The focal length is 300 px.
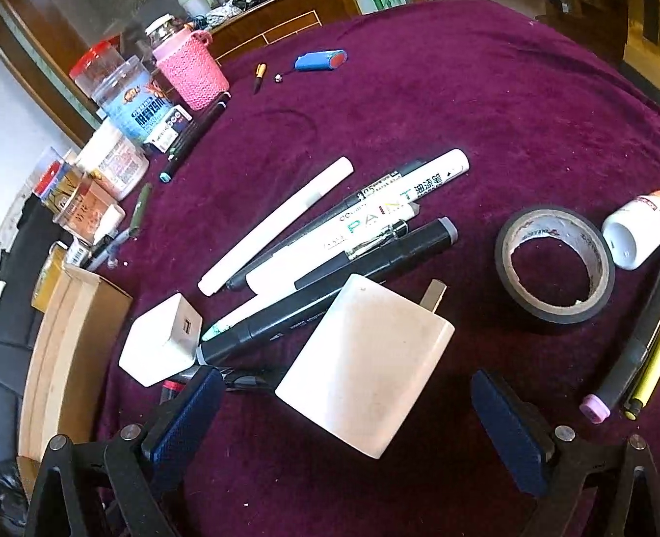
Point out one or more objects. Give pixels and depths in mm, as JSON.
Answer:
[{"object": "charger", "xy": [366, 364], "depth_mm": 100}]

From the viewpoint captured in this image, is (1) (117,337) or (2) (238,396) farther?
(1) (117,337)

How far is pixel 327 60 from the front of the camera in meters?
0.302

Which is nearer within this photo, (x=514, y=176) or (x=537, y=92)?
(x=514, y=176)

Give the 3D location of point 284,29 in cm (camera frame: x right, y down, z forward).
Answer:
(-17.9, -87.0, 83.4)

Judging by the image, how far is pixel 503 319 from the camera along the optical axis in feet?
0.376

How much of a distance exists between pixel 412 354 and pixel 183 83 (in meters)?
0.495

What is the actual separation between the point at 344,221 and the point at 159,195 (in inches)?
10.50

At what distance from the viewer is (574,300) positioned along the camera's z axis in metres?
0.103

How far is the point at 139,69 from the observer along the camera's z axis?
0.331 meters

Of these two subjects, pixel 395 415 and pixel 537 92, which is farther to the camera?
pixel 537 92

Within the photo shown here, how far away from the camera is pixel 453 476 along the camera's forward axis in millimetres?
91

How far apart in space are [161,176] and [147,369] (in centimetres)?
25.8

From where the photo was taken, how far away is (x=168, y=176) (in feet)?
1.036

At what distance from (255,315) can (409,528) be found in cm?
12.3

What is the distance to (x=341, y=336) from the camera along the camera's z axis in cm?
10.7

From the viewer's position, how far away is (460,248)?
0.139 metres

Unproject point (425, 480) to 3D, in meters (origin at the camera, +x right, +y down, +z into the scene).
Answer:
(0.037, 0.085, 0.095)
